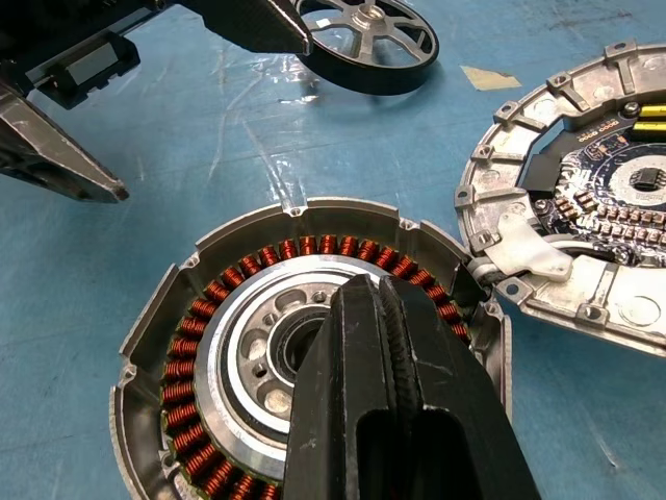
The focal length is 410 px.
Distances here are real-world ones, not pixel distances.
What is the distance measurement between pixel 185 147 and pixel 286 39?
0.100 m

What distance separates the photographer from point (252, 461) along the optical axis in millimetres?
87

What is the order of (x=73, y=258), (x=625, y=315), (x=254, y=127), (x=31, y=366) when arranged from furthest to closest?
(x=254, y=127)
(x=73, y=258)
(x=31, y=366)
(x=625, y=315)

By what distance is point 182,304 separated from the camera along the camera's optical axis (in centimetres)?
11.6

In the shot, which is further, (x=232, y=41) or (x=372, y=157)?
(x=372, y=157)

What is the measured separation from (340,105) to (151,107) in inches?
4.42

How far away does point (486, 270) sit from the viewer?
10.4cm

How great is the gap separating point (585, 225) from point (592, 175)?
0.054 feet

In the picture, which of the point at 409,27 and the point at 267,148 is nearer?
the point at 267,148

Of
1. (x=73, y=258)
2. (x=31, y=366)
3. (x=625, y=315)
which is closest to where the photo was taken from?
(x=625, y=315)

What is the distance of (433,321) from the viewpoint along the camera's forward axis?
0.074 meters

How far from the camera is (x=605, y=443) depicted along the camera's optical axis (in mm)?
108

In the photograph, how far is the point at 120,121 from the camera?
0.233m

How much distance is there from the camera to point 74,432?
121 millimetres

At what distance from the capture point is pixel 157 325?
10.9 cm

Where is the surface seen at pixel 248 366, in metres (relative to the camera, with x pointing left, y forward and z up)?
(0.019, 0.100, -0.028)

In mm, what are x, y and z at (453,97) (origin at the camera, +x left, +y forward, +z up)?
(-68, 217, 82)

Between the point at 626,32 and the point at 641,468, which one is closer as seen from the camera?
the point at 641,468

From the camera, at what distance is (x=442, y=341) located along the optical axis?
69mm

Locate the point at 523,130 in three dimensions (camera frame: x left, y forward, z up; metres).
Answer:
(-0.061, 0.125, 0.037)

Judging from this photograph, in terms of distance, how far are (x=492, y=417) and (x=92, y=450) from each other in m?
0.114

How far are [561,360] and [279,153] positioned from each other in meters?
0.145
